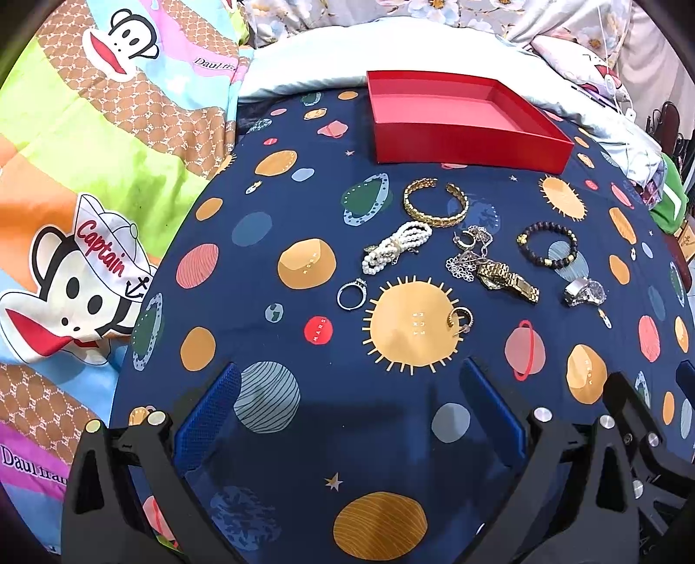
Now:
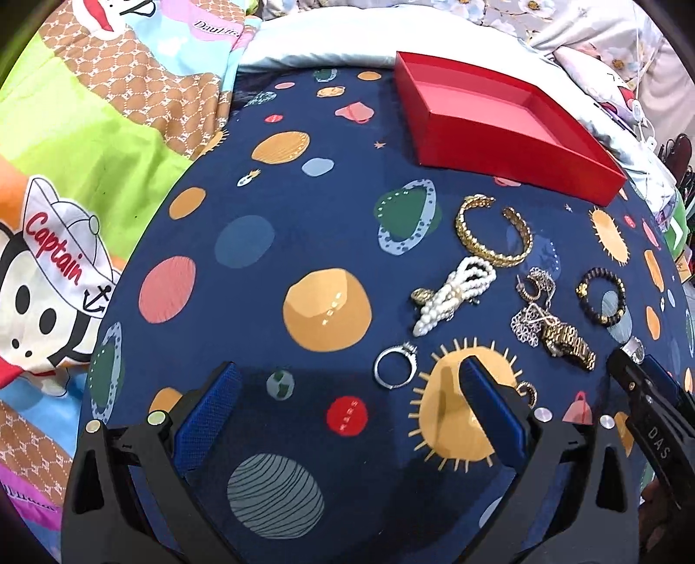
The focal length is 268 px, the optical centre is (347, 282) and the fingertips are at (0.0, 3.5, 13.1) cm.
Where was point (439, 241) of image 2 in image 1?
[390, 214]
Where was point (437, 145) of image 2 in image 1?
[389, 147]
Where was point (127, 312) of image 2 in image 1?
[166, 285]
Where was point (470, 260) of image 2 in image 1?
[411, 223]
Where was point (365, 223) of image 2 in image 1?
[334, 208]
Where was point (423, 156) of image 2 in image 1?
[380, 157]
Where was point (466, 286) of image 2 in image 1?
[404, 239]
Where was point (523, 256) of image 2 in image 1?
[457, 217]
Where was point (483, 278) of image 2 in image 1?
[419, 234]
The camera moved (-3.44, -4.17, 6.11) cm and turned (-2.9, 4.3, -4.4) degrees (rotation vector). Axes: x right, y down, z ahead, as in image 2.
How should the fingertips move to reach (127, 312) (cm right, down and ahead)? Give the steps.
Match in image 1: (166, 285)
Lens distortion: too large to triangulate
Depth by eye: about 13.6 cm
Right of the camera: about -15.1 cm
Down from the camera: about 2.1 cm
From the fingertips = (right, down, depth) - fingertips = (-15.1, 2.1, 13.6) - (0.0, 3.5, 13.1) = (-15.1, -1.4, 0.5) cm
Between the fingers? no
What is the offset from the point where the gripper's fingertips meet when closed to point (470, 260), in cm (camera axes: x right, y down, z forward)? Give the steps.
Match in image 1: (411, 223)
Lens distortion: too large to triangulate
Depth by eye: about 14.9 cm
Right of the camera: about 7.4 cm
Down from the camera: about -1.3 cm
From the fingertips = (right, down, depth) - fingertips = (7.4, -1.3, 14.9) - (0.0, 3.5, 13.1) = (7.4, -4.8, 1.8) cm
Between the fingers? no
